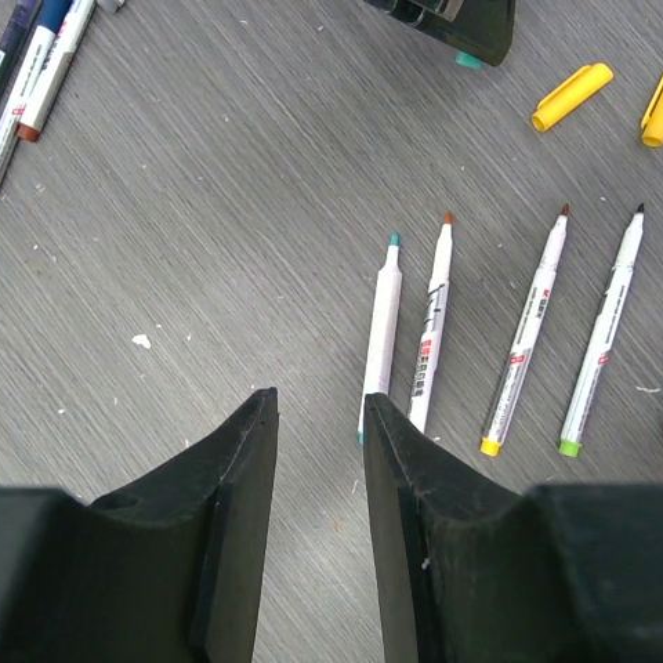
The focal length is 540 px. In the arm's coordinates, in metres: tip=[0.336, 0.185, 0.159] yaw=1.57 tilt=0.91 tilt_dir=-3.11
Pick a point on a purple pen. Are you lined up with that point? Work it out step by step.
Purple pen: at (13, 40)
Where the gripper would land if lowered vertically: (337, 379)
Offset right in the image ≈ -0.180 m
Offset up in the image ≈ 0.191 m
Image right, in the arm's axes = (cos(yaw), sin(yaw)) = (cos(1.57), sin(1.57)) = (0.001, 1.000)
Image up, in the arm's axes = (-sin(yaw), cos(yaw)) = (-1.000, 0.001)
Move = offset right × image right + offset up × image up = -0.180 × (0.001, 1.000) + 0.191 × (-1.000, 0.001) = (-0.191, -0.180) m
Target = tip + move = (0.336, 0.185) + (-0.191, -0.180) = (0.145, 0.005) m
Length of the move = √((-0.191)² + (-0.180)²) = 0.262 m
Lined up (within 0.02 m)? 0.262 ≥ 0.02, so no
